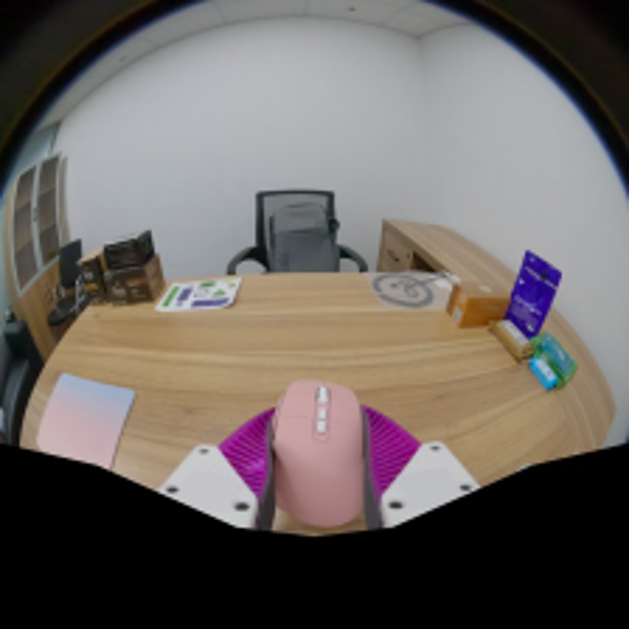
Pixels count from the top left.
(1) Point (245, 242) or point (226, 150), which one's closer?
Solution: The closer one is point (226, 150).
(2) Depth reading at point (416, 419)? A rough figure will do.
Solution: Maybe 0.3 meters.
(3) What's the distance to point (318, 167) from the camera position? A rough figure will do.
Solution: About 1.4 meters.
